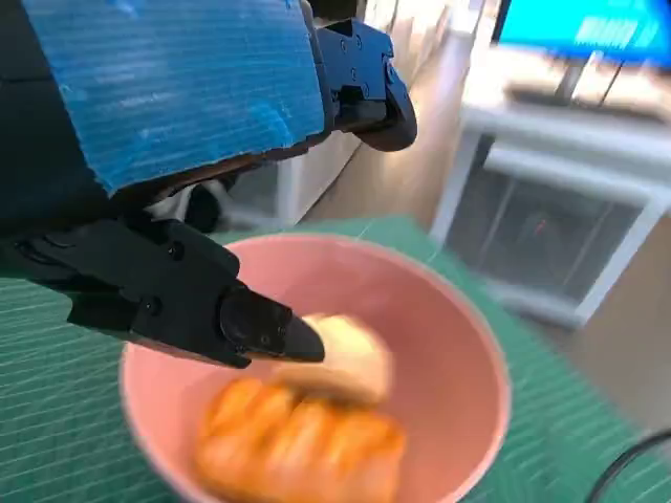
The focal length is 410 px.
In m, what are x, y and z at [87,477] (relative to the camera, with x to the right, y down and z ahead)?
(-0.139, 0.126, 0.229)

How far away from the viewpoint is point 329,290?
295mm

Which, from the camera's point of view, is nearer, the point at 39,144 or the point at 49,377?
the point at 39,144

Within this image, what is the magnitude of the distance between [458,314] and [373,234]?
0.239 m

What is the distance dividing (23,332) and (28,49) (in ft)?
1.091

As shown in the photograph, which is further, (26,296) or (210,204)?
(210,204)

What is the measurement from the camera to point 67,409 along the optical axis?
0.852 ft

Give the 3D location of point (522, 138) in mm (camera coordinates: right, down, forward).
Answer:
(420, -257, 910)

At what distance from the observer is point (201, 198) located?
3.435 ft

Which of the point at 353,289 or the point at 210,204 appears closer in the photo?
the point at 353,289

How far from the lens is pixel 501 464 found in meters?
0.266

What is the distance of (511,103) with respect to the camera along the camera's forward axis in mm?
926

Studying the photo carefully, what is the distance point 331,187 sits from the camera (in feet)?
5.453

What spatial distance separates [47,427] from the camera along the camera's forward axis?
0.249 meters

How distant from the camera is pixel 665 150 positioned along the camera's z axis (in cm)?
82.1

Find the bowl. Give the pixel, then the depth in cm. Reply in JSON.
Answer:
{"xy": [460, 345], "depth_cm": 23.5}

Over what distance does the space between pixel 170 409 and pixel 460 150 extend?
97.3cm

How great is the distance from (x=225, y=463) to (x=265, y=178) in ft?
3.802
